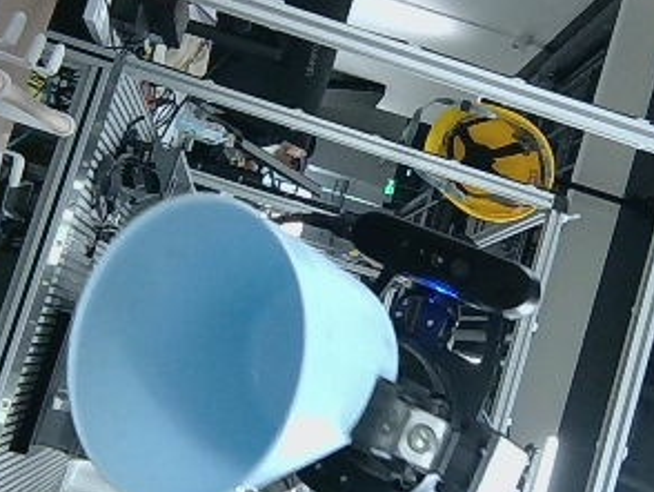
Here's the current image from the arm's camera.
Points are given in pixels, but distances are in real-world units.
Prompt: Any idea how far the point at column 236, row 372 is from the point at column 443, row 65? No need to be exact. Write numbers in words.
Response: One hundred seventeen centimetres.

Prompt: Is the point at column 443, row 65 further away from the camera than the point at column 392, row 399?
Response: Yes.

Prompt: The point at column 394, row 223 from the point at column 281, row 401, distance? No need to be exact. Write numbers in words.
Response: Twelve centimetres.

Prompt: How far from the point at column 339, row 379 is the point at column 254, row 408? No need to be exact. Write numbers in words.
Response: Four centimetres.

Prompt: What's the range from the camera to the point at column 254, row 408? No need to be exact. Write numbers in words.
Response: Thirty-four centimetres.

